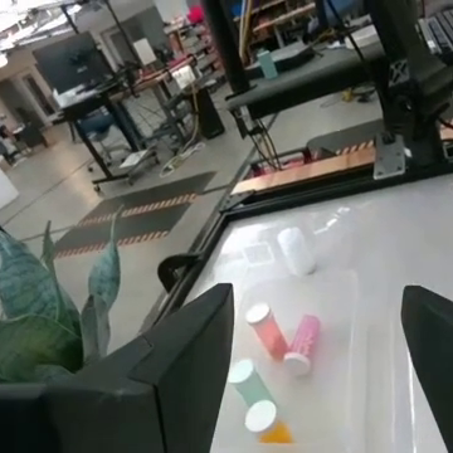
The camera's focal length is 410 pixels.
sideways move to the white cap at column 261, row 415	Left 2.7 cm.
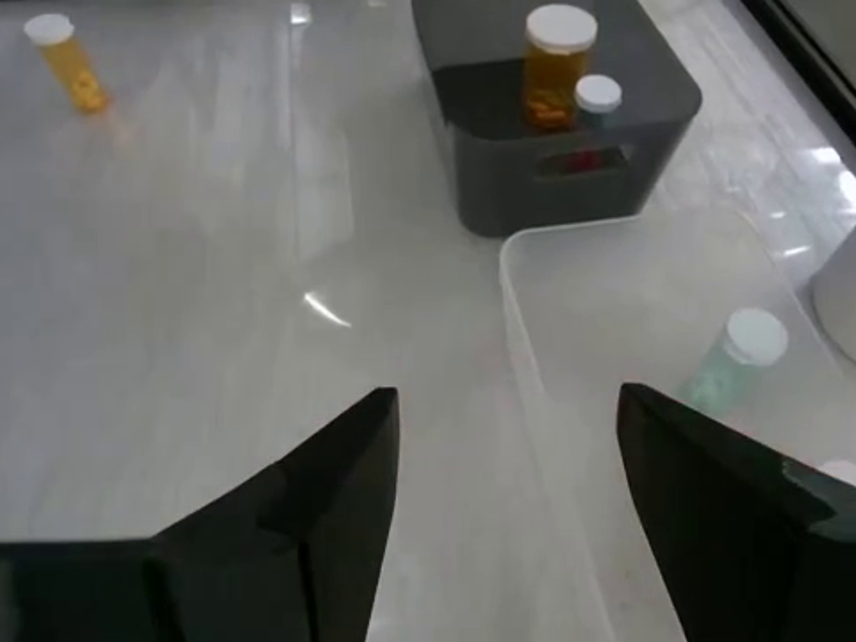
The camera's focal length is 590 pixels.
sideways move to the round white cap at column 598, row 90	Right 6.5 cm.
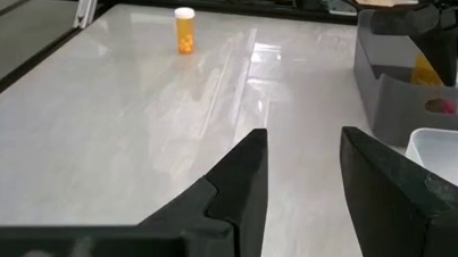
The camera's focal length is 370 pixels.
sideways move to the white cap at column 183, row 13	Left 13.9 cm.
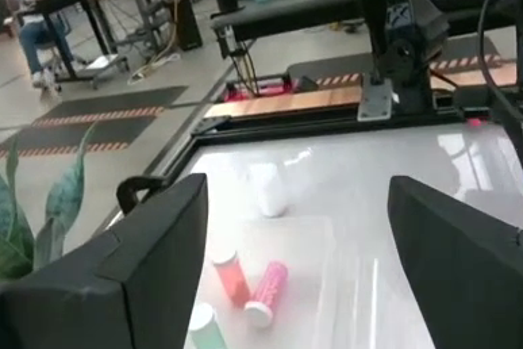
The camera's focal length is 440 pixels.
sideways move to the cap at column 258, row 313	Left 1.3 cm.
